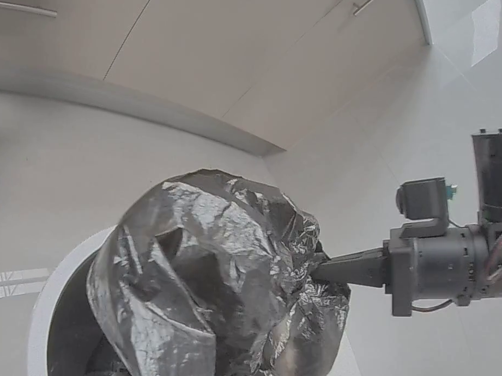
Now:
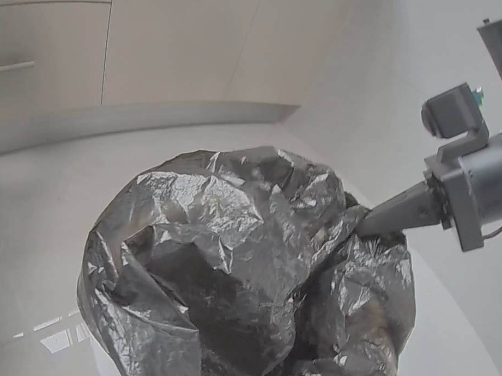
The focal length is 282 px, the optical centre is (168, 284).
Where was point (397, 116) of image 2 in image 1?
[369, 192]
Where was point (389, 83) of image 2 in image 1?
[374, 163]
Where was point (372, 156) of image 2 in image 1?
[331, 220]
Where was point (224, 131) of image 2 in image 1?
[209, 146]
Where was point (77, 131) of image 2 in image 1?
[70, 95]
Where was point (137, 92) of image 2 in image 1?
[142, 81]
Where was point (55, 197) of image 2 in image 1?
[24, 155]
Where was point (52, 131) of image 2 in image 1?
[45, 86]
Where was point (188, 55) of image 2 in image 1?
[205, 66]
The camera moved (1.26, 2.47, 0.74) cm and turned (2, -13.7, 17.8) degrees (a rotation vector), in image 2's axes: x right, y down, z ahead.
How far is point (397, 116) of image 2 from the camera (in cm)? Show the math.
Same point in image 1: (369, 192)
Lens distortion: too large to triangulate
Depth ≈ 64.8 cm
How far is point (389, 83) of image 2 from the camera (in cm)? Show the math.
Same point in image 1: (374, 163)
Lens distortion: too large to triangulate
Depth ≈ 61.5 cm
